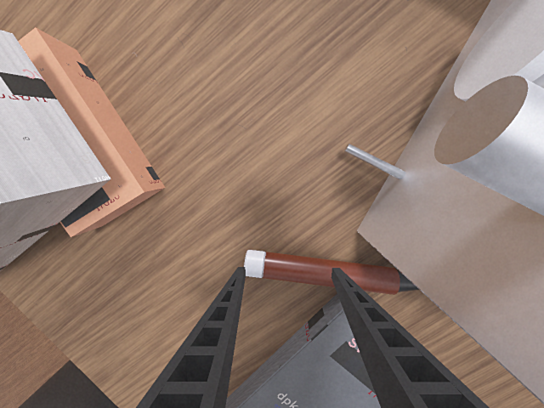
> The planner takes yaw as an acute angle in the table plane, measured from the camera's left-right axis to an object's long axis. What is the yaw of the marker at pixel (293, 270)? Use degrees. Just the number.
6
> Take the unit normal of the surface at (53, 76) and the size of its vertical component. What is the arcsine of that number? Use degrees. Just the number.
90
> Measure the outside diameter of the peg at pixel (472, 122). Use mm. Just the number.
21
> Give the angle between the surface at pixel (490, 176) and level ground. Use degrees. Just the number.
70
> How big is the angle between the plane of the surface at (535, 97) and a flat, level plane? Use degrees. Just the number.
25
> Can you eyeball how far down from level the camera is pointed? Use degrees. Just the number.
80
